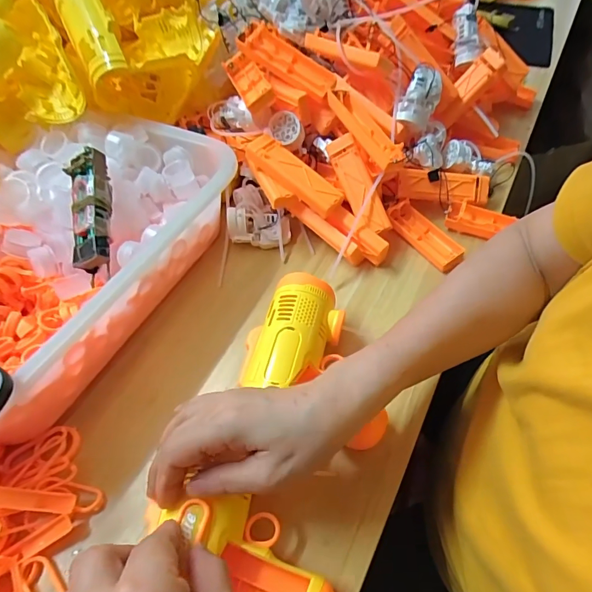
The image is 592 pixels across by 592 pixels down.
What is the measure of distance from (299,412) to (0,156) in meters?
0.464

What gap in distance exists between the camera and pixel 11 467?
37.1 cm

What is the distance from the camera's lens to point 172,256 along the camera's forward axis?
0.441 metres

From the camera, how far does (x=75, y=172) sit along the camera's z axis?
1.435ft

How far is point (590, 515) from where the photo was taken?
17.4 cm

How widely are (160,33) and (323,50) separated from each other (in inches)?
7.10

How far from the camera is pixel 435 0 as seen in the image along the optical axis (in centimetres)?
51.6

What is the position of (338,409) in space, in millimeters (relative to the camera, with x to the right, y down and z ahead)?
(28, 71, 253)

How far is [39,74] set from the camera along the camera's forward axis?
0.517m

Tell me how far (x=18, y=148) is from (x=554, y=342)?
0.559m

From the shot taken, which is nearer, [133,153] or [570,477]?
[570,477]

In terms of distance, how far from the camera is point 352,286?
45.3 centimetres

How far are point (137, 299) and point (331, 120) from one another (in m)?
0.280

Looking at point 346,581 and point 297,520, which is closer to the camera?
point 346,581

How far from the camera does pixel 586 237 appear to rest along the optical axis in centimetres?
26.1

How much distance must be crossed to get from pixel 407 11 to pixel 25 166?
1.466 feet

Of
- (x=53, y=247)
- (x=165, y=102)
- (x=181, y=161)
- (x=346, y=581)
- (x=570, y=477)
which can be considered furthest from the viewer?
(x=165, y=102)

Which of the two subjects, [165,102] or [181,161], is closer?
[181,161]

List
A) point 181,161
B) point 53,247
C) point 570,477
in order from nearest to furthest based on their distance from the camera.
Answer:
point 570,477, point 53,247, point 181,161

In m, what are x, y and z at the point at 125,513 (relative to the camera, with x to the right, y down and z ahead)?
(-0.133, 0.176, 0.347)

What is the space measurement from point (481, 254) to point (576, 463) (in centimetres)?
17.6

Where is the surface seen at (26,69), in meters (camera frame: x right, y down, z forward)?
(-0.270, -0.227, 0.513)

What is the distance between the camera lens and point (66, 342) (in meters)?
0.339
